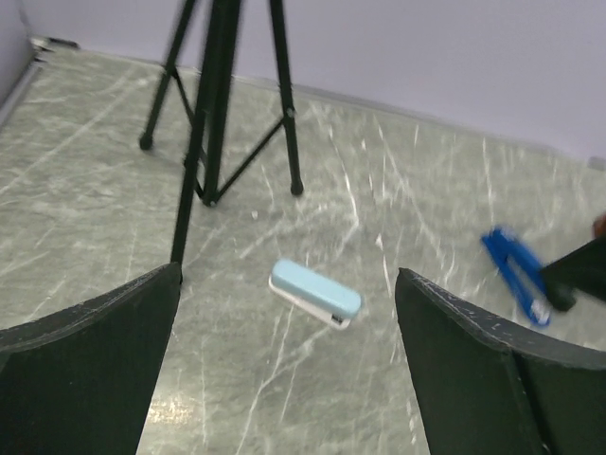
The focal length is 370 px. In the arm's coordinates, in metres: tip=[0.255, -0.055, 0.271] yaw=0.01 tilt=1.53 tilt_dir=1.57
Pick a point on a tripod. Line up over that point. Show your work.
Tripod: at (213, 87)
Where the gripper would land: (220, 406)
Error right in the picture ≈ -0.054 m
Error up in the picture ≈ 0.178 m
Picture right, in the arm's axes = (cos(yaw), sin(yaw)) = (cos(0.01), sin(0.01)) = (1.000, 0.010)
Picture up, in the arm's axes = (-sin(yaw), cos(yaw)) = (-0.010, 1.000)
Move = error right × picture right + error up × picture up = -0.054 × (1.000, 0.010) + 0.178 × (-0.010, 1.000) = (-0.056, 0.177) m
New position = tip + move = (0.255, -0.055) + (-0.056, 0.177) = (0.199, 0.122) m
Length of the move = √((-0.056)² + 0.177²) = 0.186 m
Already lined up (within 0.02 m)? 0.186 ≥ 0.02, so no
